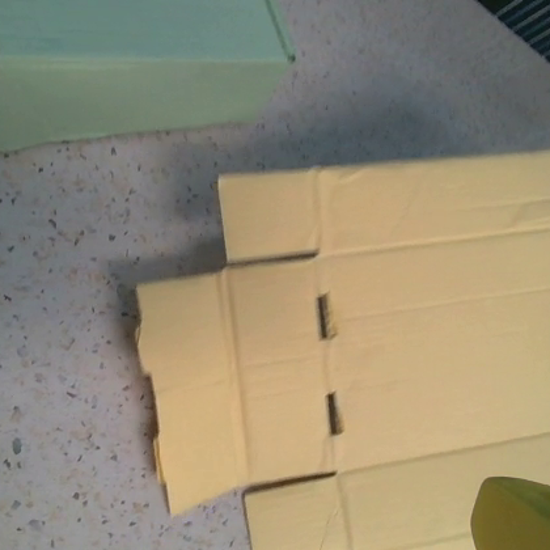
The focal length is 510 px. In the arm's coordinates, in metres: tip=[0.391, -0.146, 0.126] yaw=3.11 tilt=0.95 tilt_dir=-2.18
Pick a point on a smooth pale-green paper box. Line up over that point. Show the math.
Smooth pale-green paper box: at (34, 71)
Spot straight below the gripper: (30, 478)
Error right in the picture ≈ -0.026 m
Error up in the picture ≈ 0.131 m
Picture right, in the arm's axes = (cos(yaw), sin(yaw)) = (cos(3.11), sin(3.11)) = (-1.000, 0.032)
Picture up, in the arm's axes = (-sin(yaw), cos(yaw)) = (-0.032, -1.000)
Move = error right × picture right + error up × picture up = -0.026 × (-1.000, 0.032) + 0.131 × (-0.032, -1.000) = (0.022, -0.132) m
Goal = tip + move = (0.391, -0.146) + (0.022, -0.132) = (0.413, -0.278) m
Length of the move = √(0.022² + (-0.132)²) = 0.134 m
Lined up before moving (within 0.02 m)? 0.134 ≥ 0.02, so no
